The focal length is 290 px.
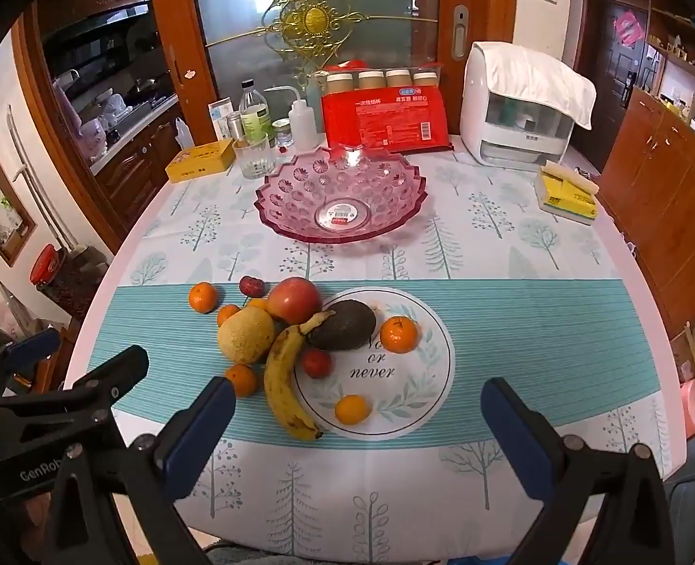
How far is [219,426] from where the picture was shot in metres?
0.095

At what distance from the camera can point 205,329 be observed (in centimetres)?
38.7

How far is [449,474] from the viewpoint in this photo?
25.3cm

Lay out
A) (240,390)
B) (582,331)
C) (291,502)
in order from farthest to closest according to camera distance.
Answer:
(582,331) > (240,390) > (291,502)

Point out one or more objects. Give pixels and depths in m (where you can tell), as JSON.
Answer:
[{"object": "empty pink glass bowl", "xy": [281, 194]}, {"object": "yellow sponge pack", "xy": [568, 194], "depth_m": 0.448}, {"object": "yellow pear", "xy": [244, 335], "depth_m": 0.311}, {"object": "dark avocado", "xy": [343, 330], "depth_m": 0.322}, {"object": "banana", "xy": [286, 375], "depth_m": 0.312}, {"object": "red apple", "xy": [294, 299], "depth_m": 0.336}]

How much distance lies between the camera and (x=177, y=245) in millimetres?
501

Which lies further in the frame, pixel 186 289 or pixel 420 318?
pixel 186 289

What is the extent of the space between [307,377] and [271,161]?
49.8 cm

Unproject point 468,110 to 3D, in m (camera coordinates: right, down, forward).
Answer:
(0.276, -0.405, 0.553)

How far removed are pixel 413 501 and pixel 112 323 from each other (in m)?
0.555

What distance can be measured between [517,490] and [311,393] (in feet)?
0.901

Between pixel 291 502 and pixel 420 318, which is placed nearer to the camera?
pixel 291 502

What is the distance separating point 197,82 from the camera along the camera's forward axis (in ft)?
1.962

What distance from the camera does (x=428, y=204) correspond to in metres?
0.513

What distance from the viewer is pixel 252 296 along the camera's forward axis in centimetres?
39.8

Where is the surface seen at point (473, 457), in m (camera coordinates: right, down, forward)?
(0.139, 0.194, 0.261)

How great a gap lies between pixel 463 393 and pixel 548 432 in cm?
26.8

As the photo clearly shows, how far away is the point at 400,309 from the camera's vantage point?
0.386 meters
